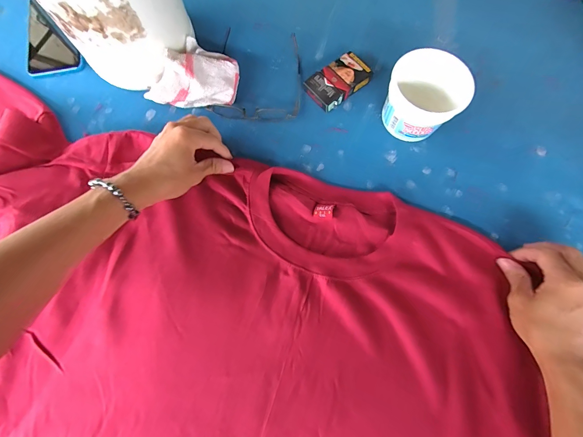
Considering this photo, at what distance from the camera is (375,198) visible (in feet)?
1.238

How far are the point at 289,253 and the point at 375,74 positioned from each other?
30.1 centimetres

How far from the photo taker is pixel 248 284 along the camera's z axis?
350 mm

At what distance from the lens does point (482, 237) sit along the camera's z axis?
371 millimetres

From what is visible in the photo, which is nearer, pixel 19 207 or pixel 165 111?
pixel 19 207

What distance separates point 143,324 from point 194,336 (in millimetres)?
61

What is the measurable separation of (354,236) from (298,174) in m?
0.108

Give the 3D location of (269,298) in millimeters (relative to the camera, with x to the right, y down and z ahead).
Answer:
(-26, 95, 346)

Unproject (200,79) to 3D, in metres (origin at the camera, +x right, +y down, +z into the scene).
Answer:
(-0.119, -0.183, 0.382)

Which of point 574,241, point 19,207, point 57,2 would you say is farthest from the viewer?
point 574,241

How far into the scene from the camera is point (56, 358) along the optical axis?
320 millimetres

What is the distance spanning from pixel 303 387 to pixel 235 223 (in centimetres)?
20.6

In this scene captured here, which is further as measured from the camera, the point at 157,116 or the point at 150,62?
the point at 157,116

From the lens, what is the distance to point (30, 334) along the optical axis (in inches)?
12.61

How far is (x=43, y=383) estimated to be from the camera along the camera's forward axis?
1.033 feet

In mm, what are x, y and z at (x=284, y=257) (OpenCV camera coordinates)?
(-8, 48, 357)

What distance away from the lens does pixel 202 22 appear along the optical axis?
43.6cm

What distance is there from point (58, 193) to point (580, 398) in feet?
1.891

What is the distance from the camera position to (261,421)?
1.018 ft

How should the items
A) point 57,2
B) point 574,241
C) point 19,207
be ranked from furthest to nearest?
1. point 574,241
2. point 19,207
3. point 57,2

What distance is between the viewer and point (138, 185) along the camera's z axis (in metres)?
0.302

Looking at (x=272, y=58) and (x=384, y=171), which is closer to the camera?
(x=384, y=171)

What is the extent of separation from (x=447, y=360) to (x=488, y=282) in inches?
4.18
